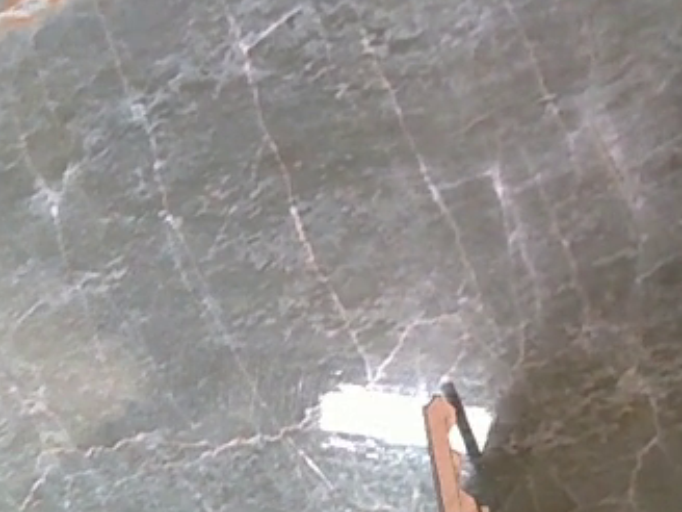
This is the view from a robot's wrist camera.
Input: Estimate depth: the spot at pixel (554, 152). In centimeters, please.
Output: 8.6 centimeters
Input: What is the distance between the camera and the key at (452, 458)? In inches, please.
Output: 3.9 inches
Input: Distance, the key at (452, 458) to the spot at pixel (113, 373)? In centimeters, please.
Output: 5.4 centimeters
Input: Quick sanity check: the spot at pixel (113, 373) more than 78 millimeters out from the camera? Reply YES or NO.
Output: YES
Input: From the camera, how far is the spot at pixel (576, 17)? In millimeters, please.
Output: 82 millimeters
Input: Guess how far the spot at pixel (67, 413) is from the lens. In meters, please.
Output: 0.131 meters
